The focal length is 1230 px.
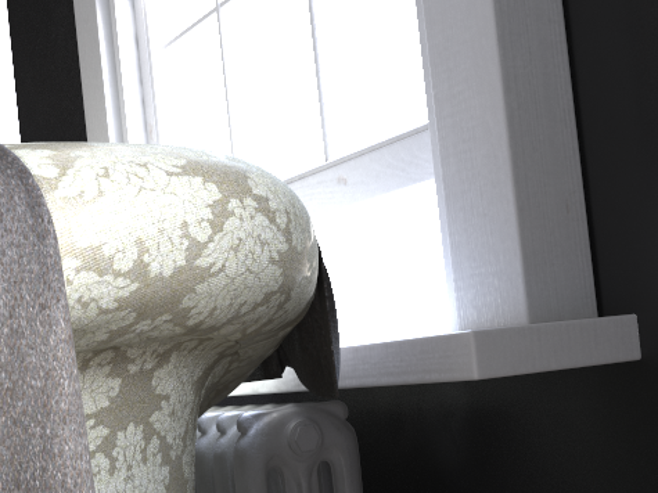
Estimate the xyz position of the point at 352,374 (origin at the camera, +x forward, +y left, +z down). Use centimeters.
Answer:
(191, -4, 20)

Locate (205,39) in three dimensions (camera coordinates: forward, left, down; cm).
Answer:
(297, 29, -49)

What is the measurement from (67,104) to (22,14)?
564 millimetres

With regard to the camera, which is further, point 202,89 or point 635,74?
point 202,89

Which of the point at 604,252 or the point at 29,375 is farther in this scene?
the point at 604,252

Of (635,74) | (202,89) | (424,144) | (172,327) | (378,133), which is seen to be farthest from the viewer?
(202,89)

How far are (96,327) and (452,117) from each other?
945 millimetres

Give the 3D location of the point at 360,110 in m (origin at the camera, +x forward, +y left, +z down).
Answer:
(2.37, -0.06, -0.26)

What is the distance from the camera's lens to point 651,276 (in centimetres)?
175

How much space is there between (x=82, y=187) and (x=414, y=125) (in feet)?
3.94

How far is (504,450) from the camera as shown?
2.07 m

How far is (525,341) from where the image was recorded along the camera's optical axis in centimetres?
168

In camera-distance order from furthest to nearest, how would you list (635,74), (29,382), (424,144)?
(424,144), (635,74), (29,382)

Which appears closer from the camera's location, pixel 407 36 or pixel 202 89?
pixel 407 36

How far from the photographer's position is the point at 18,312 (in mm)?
999

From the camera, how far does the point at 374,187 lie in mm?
2287

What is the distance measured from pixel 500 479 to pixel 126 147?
1139mm

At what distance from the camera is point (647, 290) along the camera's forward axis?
176 centimetres

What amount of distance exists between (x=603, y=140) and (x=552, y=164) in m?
0.08

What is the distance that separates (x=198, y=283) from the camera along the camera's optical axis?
1168mm

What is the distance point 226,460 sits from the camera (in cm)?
216

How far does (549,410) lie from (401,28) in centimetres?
74

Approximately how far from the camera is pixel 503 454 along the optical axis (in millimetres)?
2072
